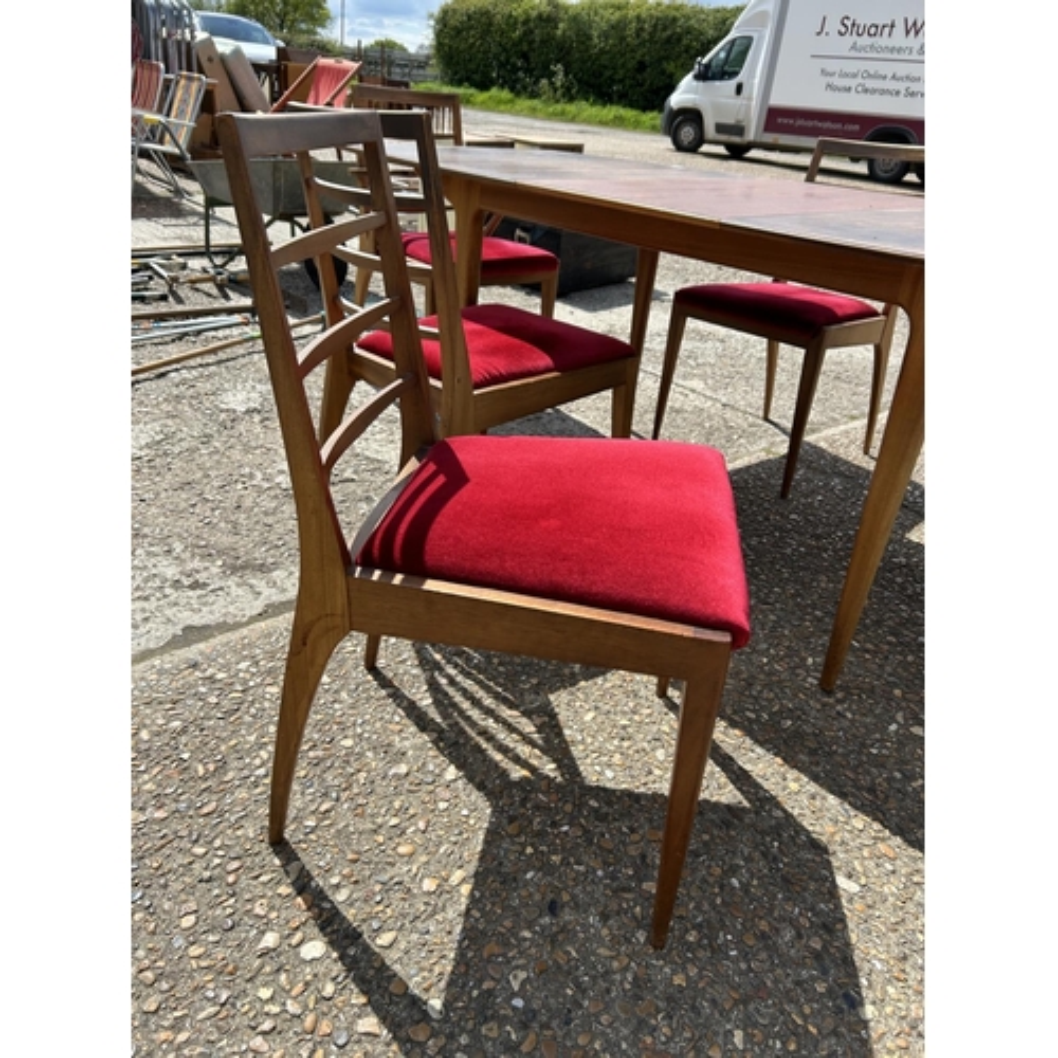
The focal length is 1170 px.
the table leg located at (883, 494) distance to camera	1.8 meters
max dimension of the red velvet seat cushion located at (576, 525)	0.4 meters
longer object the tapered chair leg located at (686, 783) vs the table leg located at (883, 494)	the table leg
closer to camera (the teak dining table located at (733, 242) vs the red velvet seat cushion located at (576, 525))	the red velvet seat cushion
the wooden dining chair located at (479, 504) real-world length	1.0 meters
